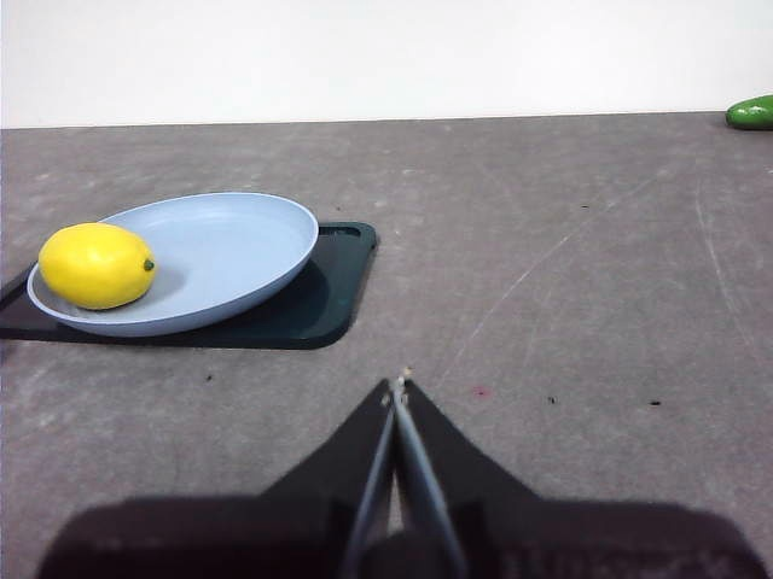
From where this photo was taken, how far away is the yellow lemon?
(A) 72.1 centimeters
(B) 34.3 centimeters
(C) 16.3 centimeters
(B) 34.3 centimeters
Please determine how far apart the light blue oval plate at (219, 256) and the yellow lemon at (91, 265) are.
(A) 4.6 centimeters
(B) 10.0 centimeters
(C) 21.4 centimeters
(B) 10.0 centimeters
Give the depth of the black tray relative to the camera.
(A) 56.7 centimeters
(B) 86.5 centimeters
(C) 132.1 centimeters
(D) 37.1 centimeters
(D) 37.1 centimeters
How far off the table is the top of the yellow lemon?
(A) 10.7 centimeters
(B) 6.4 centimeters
(B) 6.4 centimeters
